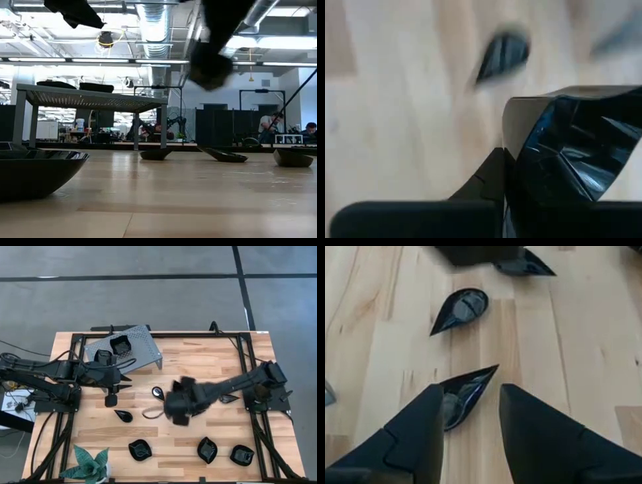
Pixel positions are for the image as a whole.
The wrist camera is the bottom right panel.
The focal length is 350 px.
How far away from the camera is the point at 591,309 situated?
424 millimetres

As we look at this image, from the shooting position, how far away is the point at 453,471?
13.10 inches

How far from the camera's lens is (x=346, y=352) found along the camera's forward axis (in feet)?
1.329

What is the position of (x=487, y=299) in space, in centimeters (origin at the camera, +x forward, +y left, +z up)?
(43.1, -0.3, 8.1)

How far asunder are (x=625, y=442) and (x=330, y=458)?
0.936 feet

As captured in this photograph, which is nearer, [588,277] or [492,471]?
[492,471]

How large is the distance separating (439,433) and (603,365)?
1.082ft

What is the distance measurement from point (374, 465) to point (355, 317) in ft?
1.345

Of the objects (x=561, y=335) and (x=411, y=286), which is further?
(x=411, y=286)

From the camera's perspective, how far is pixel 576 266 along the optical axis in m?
0.463

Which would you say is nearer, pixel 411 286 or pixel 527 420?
pixel 527 420

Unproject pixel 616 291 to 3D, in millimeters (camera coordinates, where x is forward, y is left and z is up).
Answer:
(437, -160, 90)

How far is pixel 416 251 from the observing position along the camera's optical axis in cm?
49.2

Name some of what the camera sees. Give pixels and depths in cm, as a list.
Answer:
- teardrop plate (465, 397): 35.2 cm

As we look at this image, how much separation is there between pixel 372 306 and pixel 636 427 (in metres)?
0.332

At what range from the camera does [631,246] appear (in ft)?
1.528

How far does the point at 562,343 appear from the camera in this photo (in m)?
0.402

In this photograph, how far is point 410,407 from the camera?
87mm
